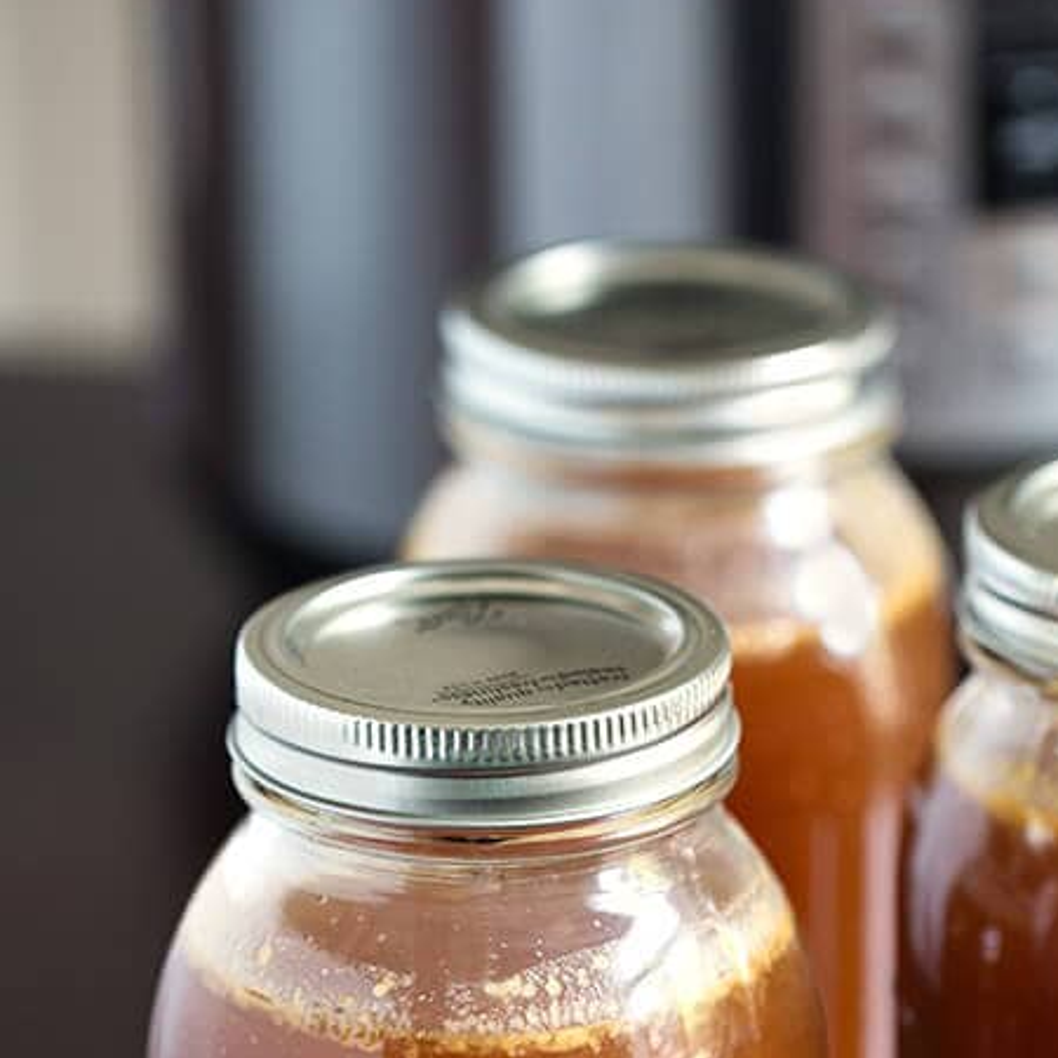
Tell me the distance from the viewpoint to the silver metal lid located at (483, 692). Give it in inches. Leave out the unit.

37

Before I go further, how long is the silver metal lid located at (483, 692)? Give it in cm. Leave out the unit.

8

